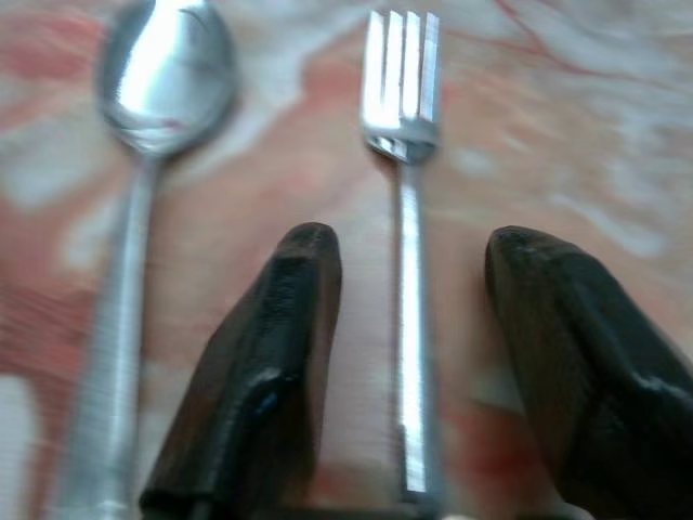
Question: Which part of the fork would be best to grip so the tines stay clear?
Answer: Its long, narrow handle.

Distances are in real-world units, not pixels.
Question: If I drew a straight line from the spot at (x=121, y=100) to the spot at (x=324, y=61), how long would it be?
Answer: 6.6 centimeters

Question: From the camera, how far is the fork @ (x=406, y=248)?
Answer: 10.8 centimeters

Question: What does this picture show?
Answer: A metal spoon and a metal fork lie on a reddish, marble-patterned surface, with two dark gripper fingers reaching in on either side of the fork's handle.

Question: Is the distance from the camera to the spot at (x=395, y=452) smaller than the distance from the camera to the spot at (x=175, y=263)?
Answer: yes

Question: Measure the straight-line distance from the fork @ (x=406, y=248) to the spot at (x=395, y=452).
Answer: 4.7 centimeters

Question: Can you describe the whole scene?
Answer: The camera looks down at a surface with a swirling red, pink and whitish marble pattern. A shiny fork lies between two dark gripper fingers, and a shiny spoon lies to the left of them. The image is somewhat blurry.

